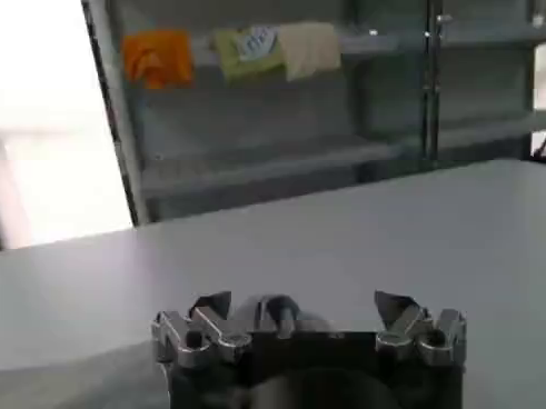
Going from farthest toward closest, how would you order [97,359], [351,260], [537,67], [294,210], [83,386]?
[537,67] → [294,210] → [351,260] → [97,359] → [83,386]

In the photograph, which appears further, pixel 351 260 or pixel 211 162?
pixel 211 162

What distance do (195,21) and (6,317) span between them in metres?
1.29

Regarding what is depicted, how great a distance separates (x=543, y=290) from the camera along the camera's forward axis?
1.064ft

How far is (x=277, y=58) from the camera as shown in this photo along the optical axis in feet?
3.61

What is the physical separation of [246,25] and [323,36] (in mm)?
438

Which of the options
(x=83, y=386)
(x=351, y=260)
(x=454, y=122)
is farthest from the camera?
(x=454, y=122)

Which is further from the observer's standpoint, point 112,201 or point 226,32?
point 112,201

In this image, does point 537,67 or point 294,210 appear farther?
point 537,67

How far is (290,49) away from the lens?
111.0cm

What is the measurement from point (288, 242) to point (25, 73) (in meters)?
1.51

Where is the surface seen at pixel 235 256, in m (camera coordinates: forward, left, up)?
(0.464, 0.047, -0.065)

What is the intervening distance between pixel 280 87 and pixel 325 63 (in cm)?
37.9

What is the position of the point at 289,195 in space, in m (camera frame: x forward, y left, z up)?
(1.608, -0.074, 0.041)

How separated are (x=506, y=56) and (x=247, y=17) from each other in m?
1.27

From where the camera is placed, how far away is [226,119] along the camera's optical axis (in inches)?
58.40

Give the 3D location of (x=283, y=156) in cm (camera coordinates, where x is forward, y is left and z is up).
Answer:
(131.7, -3.6, 17.2)

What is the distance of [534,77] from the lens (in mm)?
1822

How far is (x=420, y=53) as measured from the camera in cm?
114.3

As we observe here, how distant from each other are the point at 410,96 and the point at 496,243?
126.8 cm

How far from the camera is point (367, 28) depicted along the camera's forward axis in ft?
4.64

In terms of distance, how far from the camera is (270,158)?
51.18 inches

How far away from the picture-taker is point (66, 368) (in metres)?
0.30
